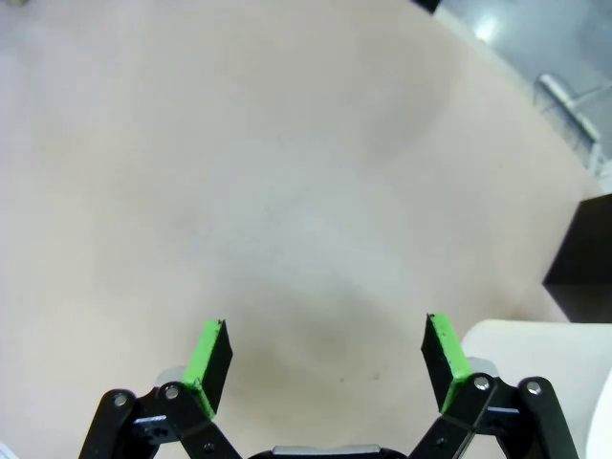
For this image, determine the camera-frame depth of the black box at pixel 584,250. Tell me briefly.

Around 0.240 m.

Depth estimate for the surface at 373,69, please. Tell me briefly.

Its depth is about 0.268 m.

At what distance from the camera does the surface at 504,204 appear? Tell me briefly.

Roughly 0.272 m.

